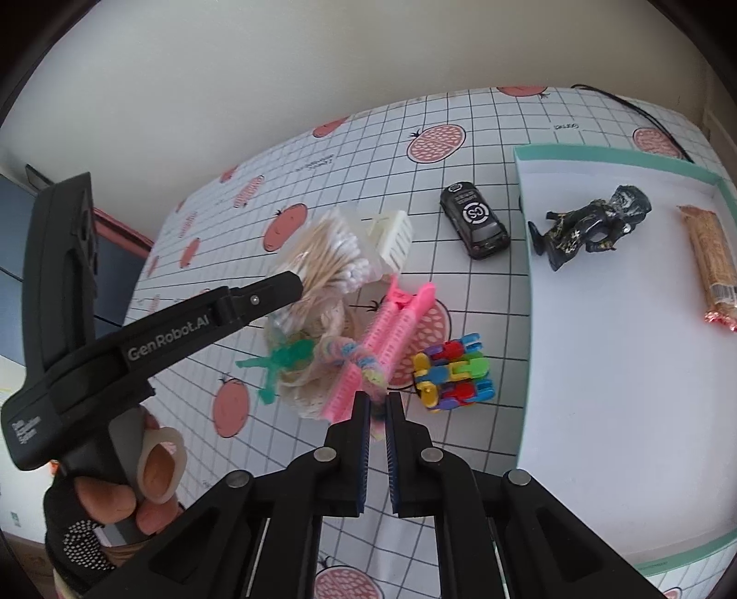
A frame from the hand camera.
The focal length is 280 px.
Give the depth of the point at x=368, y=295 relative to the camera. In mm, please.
204 mm
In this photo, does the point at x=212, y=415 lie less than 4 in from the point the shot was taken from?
no
